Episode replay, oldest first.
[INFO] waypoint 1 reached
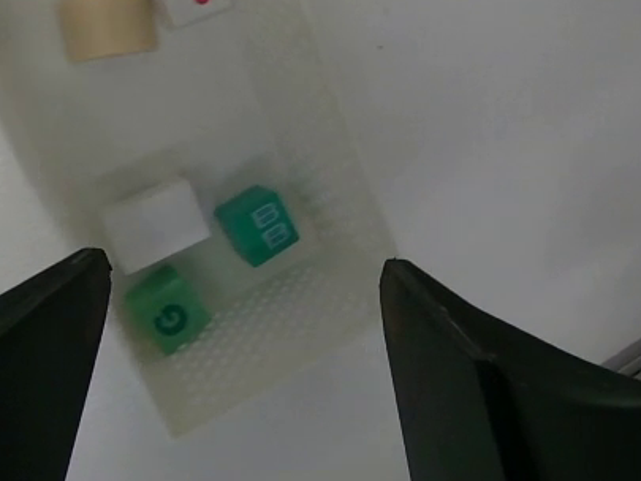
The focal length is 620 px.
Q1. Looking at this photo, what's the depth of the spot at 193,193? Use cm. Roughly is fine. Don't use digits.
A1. thirty-three centimetres

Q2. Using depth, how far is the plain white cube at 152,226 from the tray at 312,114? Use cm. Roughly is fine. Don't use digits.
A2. nine centimetres

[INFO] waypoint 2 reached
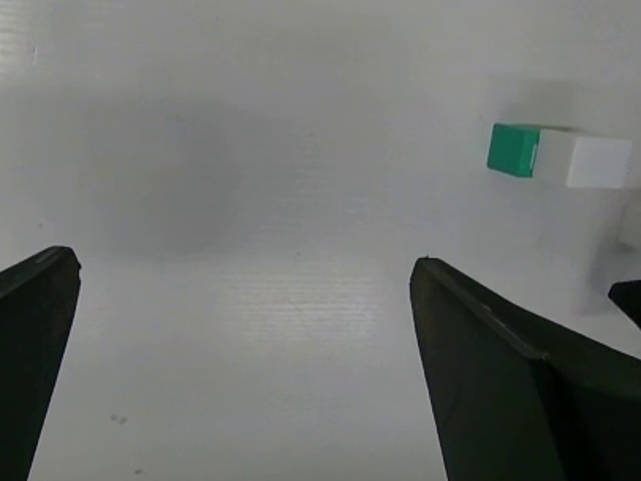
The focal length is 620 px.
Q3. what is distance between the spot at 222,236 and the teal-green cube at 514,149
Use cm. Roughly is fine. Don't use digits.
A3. nineteen centimetres

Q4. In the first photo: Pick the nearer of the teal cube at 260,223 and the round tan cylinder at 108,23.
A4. the round tan cylinder

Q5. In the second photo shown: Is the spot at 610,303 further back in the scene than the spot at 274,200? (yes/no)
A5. yes

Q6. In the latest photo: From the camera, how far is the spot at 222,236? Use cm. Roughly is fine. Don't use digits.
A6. thirty-five centimetres

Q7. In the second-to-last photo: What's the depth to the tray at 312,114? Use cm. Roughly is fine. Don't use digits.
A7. twenty-eight centimetres

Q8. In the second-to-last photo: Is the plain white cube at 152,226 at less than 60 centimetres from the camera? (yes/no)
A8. yes

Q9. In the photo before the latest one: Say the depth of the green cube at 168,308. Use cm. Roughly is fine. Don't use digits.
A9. thirty centimetres

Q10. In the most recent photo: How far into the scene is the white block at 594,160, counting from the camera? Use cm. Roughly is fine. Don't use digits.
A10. thirty-seven centimetres

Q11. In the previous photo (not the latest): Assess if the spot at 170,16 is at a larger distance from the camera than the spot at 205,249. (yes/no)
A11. no

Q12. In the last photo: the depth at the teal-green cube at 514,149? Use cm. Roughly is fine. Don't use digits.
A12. thirty-nine centimetres

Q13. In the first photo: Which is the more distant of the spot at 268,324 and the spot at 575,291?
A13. the spot at 575,291

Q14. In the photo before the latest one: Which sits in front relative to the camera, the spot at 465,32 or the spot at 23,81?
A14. the spot at 23,81

